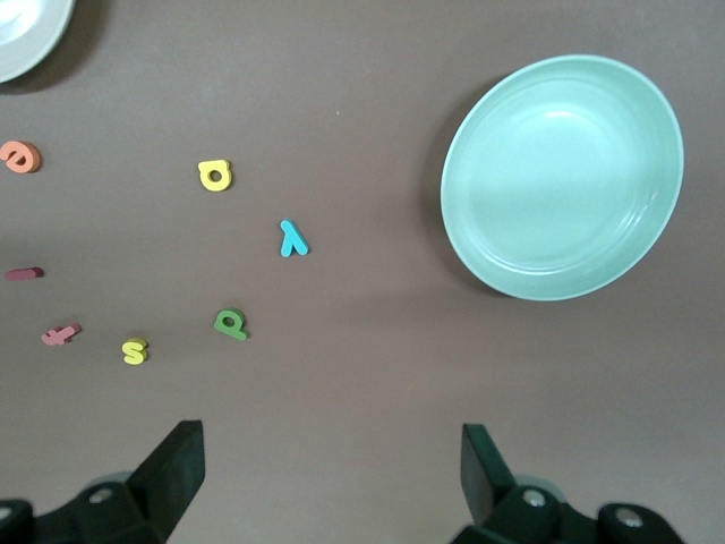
[request] Sideways, where's the blue plate located at x=562, y=172 compared to the fingertips? Answer in millimeters.
[reply] It comes to 181 millimeters right.
[request] Ignoring left-right and up-down, how far ahead of the fingers along the gripper's axis is the blue plate located at x=562, y=172? Answer in millimeters.
[reply] Roughly 223 millimeters.
